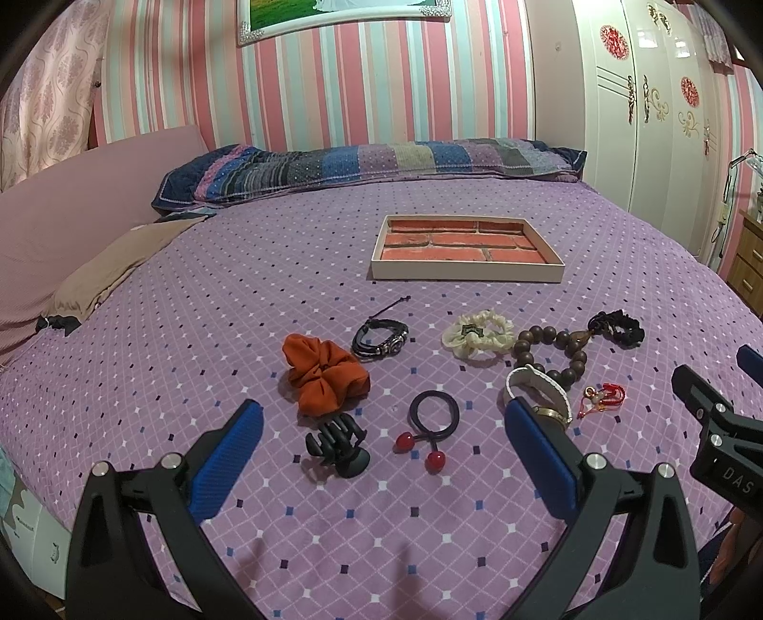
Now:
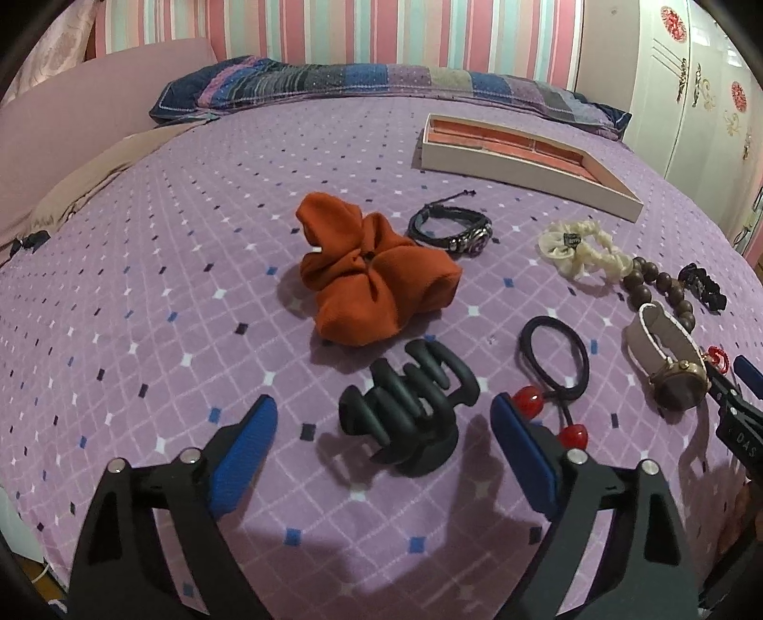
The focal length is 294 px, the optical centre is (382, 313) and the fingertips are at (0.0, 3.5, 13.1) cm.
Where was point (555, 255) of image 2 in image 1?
[452, 344]
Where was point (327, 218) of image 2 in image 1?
[298, 352]
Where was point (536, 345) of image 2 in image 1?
[422, 409]
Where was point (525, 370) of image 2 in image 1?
[412, 423]
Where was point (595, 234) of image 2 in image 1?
[490, 319]
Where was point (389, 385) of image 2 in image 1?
[322, 432]
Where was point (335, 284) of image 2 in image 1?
[305, 385]
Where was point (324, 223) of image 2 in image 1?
[296, 354]
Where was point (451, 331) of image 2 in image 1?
[371, 405]
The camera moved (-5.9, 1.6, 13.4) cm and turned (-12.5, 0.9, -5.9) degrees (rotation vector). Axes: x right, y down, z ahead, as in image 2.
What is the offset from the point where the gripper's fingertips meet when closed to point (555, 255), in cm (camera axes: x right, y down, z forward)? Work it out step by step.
In image 1: (452, 344)
Lens distortion: too large to triangulate
Estimated depth ~ 19.5 cm
Right of the camera ~ 13.3 cm
Down from the camera ~ -4.4 cm
Offset = (right, down, depth) - fingertips = (13.3, -4.4, 19.5) - (0.0, 3.5, 13.1) = (13.3, -7.9, 6.4) cm
Between the fingers? no
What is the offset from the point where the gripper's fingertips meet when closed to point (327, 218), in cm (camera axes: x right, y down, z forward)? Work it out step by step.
In image 1: (298, 352)
Lens distortion: too large to triangulate
Estimated depth ~ 13.9 cm
Right of the camera ~ -2.7 cm
Down from the camera ~ -4.7 cm
Offset = (right, down, depth) - fingertips = (-2.7, -4.7, 13.9) - (0.0, 3.5, 13.1) = (-2.7, -8.2, 0.8) cm
Between the fingers? no
